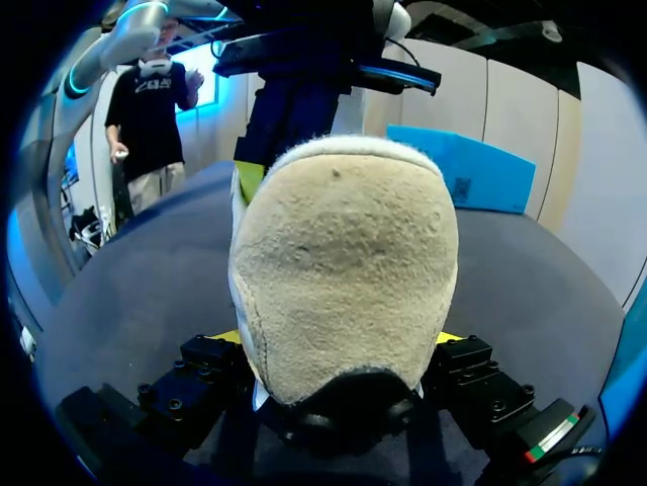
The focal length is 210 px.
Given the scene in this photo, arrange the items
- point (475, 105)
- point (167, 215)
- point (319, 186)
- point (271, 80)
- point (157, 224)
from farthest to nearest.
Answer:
point (475, 105) → point (167, 215) → point (157, 224) → point (271, 80) → point (319, 186)

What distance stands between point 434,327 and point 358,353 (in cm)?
2.7

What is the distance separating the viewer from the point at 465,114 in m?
1.374

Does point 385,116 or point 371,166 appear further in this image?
point 385,116

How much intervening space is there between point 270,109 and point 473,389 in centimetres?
14.7

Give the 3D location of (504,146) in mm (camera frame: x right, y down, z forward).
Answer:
(1562, -959, 1350)

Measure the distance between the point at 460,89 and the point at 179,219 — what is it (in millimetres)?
2162

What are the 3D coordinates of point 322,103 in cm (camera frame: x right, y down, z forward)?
(-0.7, -7.0, 8.5)

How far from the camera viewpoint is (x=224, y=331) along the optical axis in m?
0.129

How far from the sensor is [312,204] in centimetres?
5.1

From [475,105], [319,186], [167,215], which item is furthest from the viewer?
[475,105]

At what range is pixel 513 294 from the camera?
0.548 feet

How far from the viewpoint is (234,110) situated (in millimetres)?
1448

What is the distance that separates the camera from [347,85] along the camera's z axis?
86 millimetres

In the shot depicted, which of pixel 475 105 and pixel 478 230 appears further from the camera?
pixel 475 105

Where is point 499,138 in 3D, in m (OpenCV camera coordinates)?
(1.504, -1.027, 1.339)

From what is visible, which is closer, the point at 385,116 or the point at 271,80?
the point at 271,80

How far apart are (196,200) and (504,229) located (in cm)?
60.0

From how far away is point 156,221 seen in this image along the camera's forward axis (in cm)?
27.9

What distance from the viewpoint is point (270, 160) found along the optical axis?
0.302 ft

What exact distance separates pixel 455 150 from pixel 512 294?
0.857 feet

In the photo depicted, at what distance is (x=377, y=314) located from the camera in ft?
0.176

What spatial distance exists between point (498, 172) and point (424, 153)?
0.569 feet
